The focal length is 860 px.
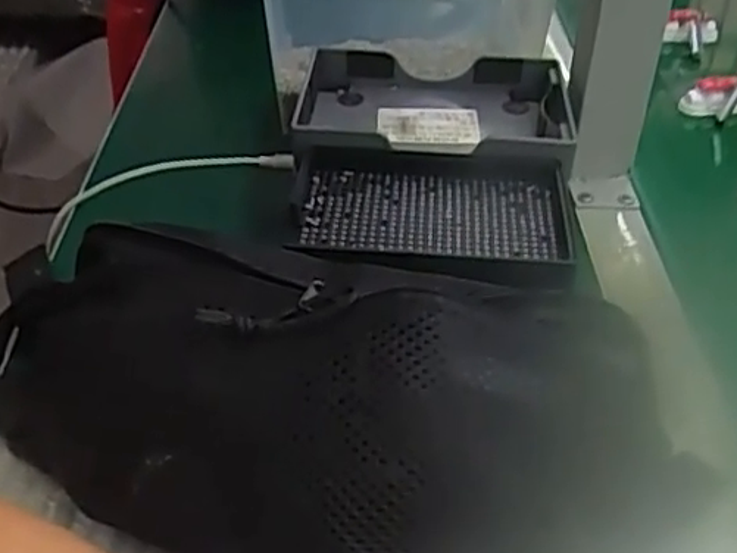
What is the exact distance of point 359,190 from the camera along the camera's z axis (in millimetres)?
449

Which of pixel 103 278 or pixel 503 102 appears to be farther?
pixel 503 102

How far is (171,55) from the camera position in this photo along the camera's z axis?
0.767 metres

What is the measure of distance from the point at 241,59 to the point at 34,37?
70.72 inches

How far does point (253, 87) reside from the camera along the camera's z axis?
646 mm

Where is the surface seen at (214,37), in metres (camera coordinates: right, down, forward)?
(-0.124, -0.193, 0.697)

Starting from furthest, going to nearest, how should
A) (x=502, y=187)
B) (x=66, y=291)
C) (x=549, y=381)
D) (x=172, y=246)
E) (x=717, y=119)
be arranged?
(x=717, y=119) → (x=502, y=187) → (x=66, y=291) → (x=172, y=246) → (x=549, y=381)

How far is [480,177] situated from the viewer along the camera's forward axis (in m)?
0.449

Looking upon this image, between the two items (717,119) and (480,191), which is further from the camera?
(717,119)

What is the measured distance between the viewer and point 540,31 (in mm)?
532

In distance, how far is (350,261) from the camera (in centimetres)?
38.6

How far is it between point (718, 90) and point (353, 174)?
310 mm

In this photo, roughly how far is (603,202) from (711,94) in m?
0.161

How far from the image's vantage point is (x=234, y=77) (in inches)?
26.53

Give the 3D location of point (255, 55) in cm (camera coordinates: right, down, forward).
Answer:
(-8.3, -16.2, 63.1)

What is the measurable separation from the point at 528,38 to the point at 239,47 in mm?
235

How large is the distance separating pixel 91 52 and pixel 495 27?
62.47 inches

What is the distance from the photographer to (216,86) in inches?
27.64

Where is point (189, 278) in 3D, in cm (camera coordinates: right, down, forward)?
(-7.0, 0.1, 34.0)

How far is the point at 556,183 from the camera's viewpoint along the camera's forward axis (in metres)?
0.438

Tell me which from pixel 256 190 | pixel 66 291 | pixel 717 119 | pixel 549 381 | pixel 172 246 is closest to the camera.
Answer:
pixel 549 381

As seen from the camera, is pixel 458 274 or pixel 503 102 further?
pixel 503 102

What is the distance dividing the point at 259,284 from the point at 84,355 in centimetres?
8.7
